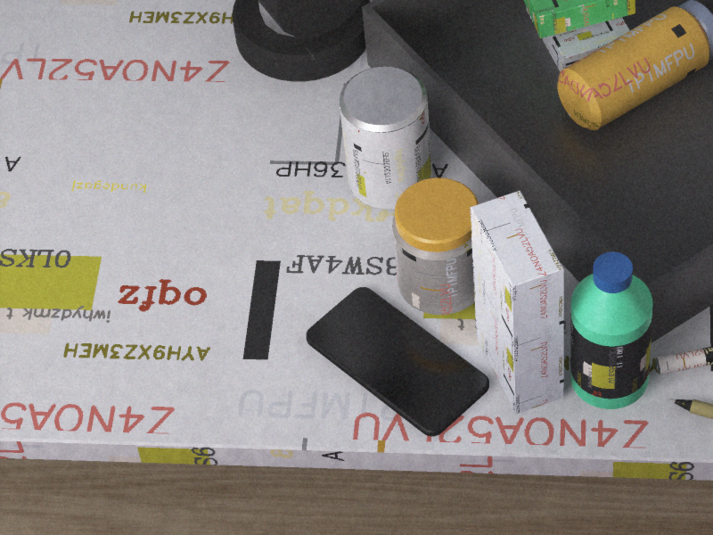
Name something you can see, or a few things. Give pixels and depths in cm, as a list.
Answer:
- box (518, 300): 169.7 cm
- battery (684, 360): 182.0 cm

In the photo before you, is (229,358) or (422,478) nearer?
(229,358)

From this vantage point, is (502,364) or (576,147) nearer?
(502,364)

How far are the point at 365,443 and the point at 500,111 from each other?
1.202 ft

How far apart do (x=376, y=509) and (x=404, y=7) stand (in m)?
0.822

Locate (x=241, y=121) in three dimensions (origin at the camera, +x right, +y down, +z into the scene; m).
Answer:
(-0.104, -0.131, 2.030)

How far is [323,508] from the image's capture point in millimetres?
2670

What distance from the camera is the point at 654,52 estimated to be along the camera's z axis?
6.443 ft

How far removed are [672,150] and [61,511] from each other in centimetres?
103.8

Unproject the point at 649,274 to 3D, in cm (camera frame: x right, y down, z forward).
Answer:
(24.5, 0.6, 188.8)

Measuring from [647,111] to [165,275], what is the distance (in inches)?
17.78

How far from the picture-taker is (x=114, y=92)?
206.3 centimetres

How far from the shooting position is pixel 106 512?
2.689m

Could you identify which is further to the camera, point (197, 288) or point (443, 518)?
point (443, 518)

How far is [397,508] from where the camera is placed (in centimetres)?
266.2

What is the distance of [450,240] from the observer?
1.804 meters

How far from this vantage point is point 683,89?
6.597 feet

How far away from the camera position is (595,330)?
5.690 feet
